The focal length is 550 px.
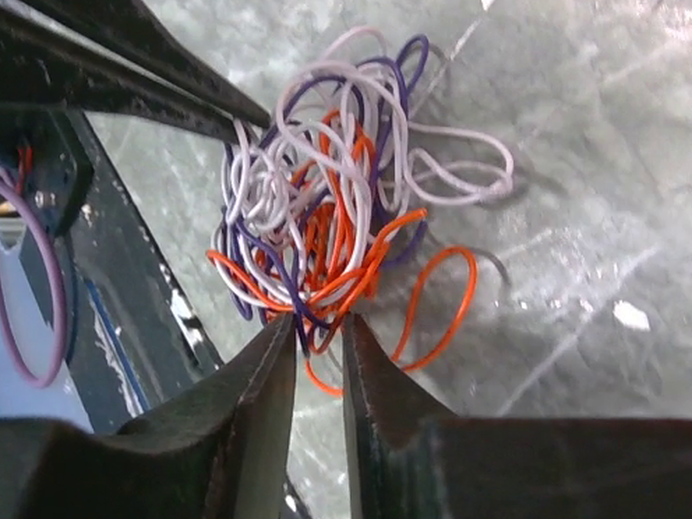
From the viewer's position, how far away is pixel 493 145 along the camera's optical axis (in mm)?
151

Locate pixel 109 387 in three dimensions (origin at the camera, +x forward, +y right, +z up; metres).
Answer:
(0.294, -0.128, -0.069)

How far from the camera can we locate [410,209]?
168mm

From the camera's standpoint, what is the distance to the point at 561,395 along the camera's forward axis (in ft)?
0.461

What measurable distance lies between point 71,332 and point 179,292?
0.373ft

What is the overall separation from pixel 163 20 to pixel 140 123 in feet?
0.169

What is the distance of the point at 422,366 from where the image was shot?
0.168 meters

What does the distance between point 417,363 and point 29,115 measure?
30.8 centimetres

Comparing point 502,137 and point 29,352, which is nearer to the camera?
point 502,137

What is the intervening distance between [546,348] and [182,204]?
0.176 metres

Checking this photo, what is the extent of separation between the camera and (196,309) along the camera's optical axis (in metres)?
0.248

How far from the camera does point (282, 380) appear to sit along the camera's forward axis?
0.108m

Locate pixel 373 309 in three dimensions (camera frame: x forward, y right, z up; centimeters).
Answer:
(18.0, 0.9, -1.6)

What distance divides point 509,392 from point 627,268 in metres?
0.045

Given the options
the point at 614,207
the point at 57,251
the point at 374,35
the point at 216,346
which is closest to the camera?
the point at 614,207

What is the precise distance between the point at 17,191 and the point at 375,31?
289 mm

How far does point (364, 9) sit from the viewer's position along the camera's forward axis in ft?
0.591

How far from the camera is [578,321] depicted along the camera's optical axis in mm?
138

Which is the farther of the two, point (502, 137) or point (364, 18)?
point (364, 18)

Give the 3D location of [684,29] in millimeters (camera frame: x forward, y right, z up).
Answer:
(121, 75, 51)

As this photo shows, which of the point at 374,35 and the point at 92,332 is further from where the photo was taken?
the point at 92,332

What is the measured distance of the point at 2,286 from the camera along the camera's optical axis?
0.409 meters

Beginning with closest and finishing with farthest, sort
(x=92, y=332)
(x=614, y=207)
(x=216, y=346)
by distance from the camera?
(x=614, y=207) < (x=216, y=346) < (x=92, y=332)
